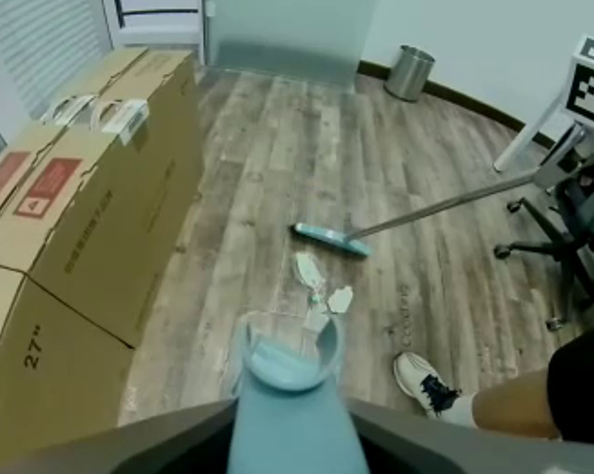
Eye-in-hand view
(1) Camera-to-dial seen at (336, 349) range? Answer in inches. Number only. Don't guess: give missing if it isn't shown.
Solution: missing
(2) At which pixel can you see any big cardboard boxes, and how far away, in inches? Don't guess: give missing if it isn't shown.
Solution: (42, 325), 10.9 inches
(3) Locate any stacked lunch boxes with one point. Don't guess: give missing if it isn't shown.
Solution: missing
